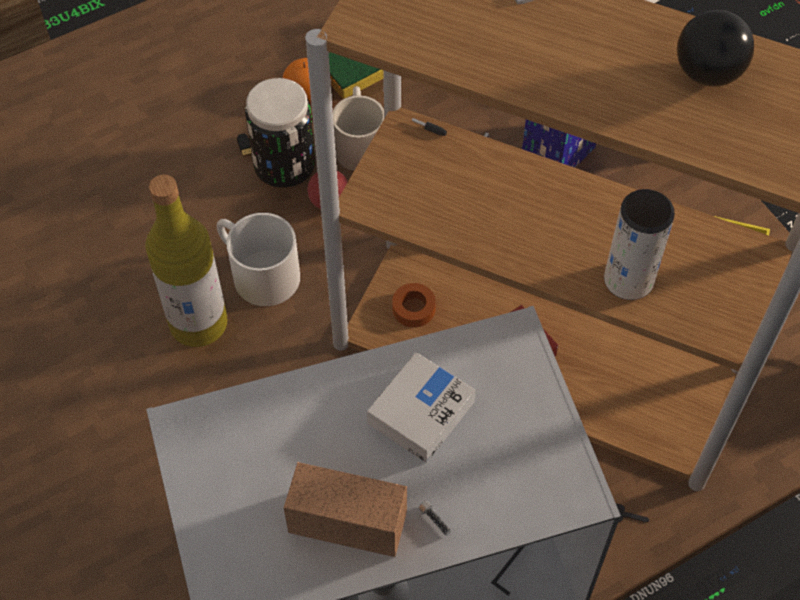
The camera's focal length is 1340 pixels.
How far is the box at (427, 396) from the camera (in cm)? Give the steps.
Actual size ≈ 8.7 cm
Edge pixels: (394, 440), (447, 372)
Size in pixels = √((447 - 394)² + (440 - 372)²) = 86 px
Distance from the camera = focal length · actual size / size in pixels = 1340 · 8.7 / 86 = 135.6 cm
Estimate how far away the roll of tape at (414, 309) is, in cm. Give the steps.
Actual size ≈ 6.0 cm
Edge pixels: (414, 283), (414, 327)
Size in pixels = 327 - 283 = 44 px
Distance from the camera = focal length · actual size / size in pixels = 1340 · 6.0 / 44 = 182.7 cm
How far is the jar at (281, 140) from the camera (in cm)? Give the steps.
Actual size ≈ 15.2 cm
Edge pixels: (272, 79), (289, 186)
Size in pixels = √((289 - 272)² + (186 - 79)²) = 108 px
Distance from the camera = focal length · actual size / size in pixels = 1340 · 15.2 / 108 = 188.6 cm
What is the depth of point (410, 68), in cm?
121.4
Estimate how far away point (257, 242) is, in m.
1.779
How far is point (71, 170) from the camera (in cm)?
187.3
